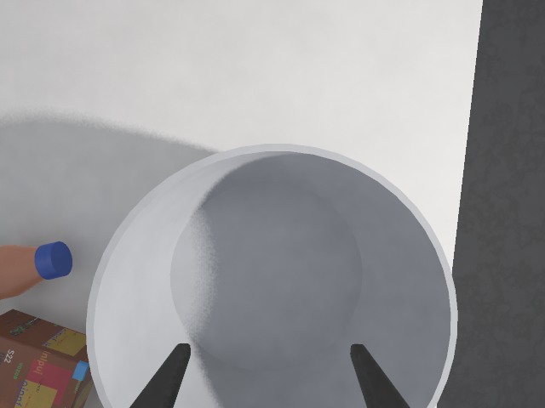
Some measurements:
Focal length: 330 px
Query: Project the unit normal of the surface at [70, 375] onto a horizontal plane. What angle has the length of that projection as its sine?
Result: ~0°
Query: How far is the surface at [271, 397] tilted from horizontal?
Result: ~75°
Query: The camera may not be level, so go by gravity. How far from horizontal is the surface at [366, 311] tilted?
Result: ~72°
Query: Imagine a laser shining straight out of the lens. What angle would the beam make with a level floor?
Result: ~85°
